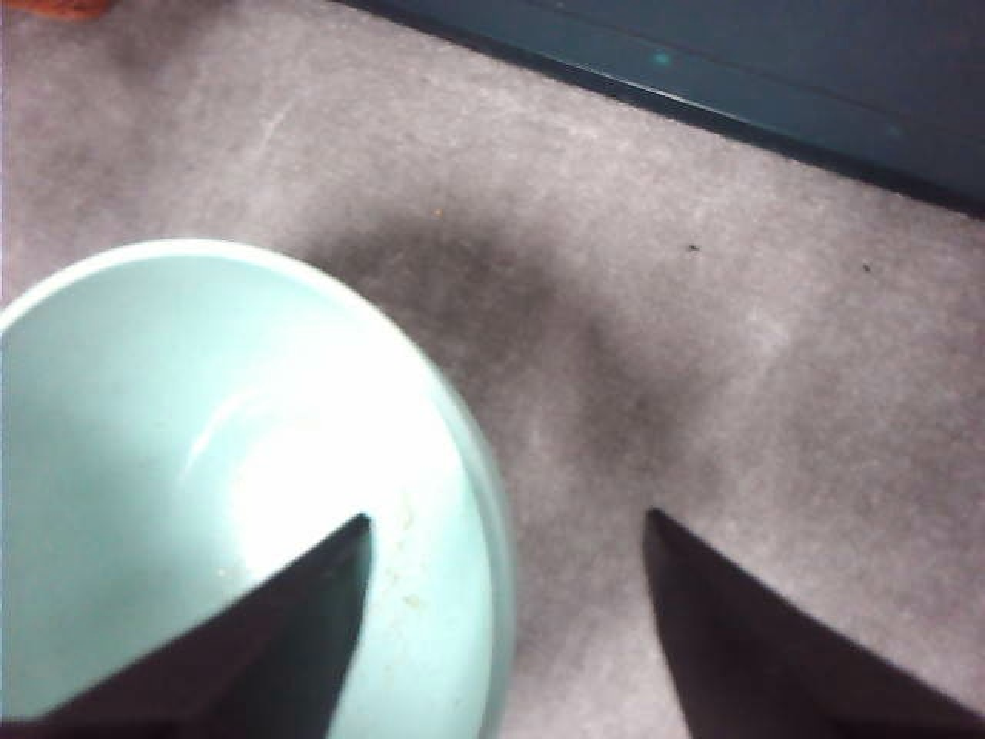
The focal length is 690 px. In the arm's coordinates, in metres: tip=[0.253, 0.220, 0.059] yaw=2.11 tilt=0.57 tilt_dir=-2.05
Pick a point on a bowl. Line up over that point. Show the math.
Bowl: at (213, 404)
Where the gripper would land: (510, 534)
Gap right in the image ≈ -0.076 m
Gap up in the image ≈ 0.025 m
Image right, in the arm's axes = (cos(yaw), sin(yaw)) = (cos(2.11), sin(2.11)) = (-0.513, 0.858)
Image up, in the arm's axes = (-sin(yaw), cos(yaw)) = (-0.858, -0.513)
Move = gap right × image right + gap up × image up = -0.076 × (-0.513, 0.858) + 0.025 × (-0.858, -0.513) = (0.018, -0.078) m
Target = tip + move = (0.253, 0.220) + (0.018, -0.078) = (0.271, 0.142) m
Distance to move = √(0.018² + (-0.078)²) = 0.080 m
Lined up to begin with (within 0.02 m)? 0.080 ≥ 0.02, so no
